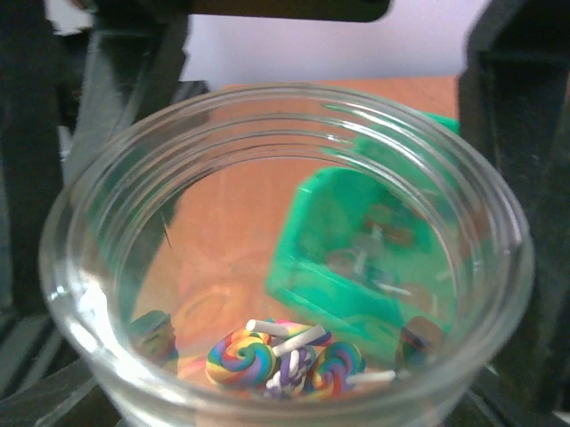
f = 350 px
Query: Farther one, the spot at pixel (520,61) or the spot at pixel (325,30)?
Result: The spot at pixel (325,30), by depth.
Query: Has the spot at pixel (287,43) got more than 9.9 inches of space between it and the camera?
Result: yes
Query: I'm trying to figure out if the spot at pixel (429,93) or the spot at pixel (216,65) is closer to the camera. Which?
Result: Looks like the spot at pixel (429,93).
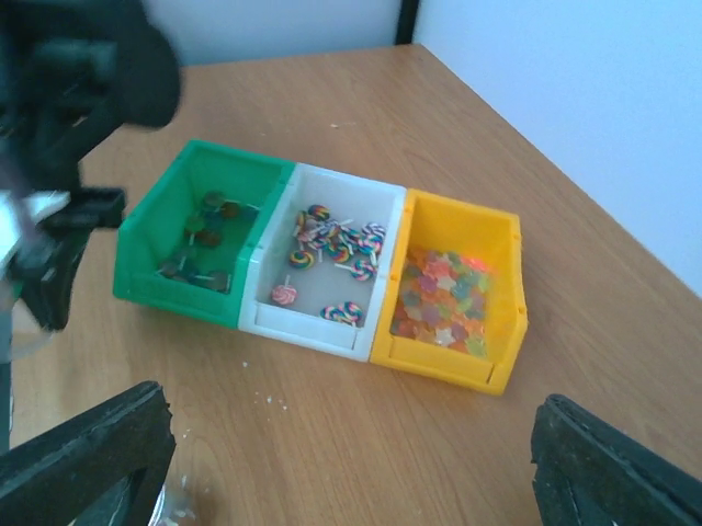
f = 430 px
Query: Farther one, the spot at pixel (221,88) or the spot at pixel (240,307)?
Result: The spot at pixel (221,88), by depth.
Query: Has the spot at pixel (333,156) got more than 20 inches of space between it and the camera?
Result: yes
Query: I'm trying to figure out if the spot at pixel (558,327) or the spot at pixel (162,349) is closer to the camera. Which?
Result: Looks like the spot at pixel (162,349).
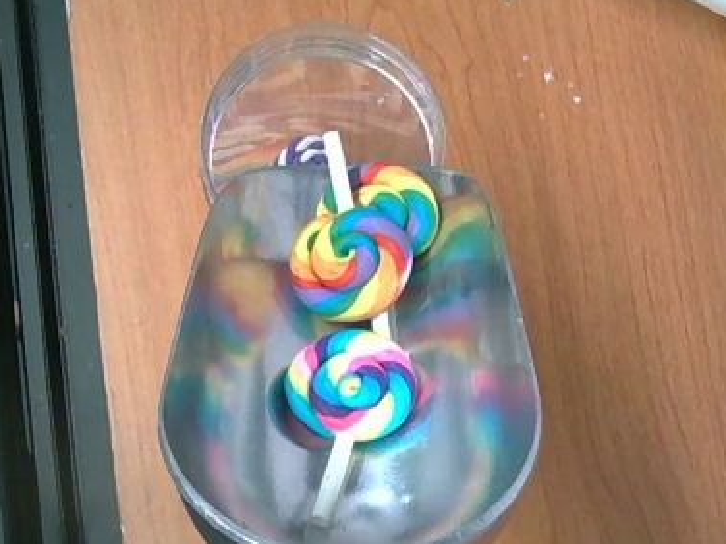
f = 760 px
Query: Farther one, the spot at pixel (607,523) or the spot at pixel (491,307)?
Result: The spot at pixel (607,523), by depth.
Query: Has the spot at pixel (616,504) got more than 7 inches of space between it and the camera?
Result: yes
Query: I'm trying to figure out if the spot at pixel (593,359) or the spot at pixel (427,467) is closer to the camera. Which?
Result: Looks like the spot at pixel (427,467).
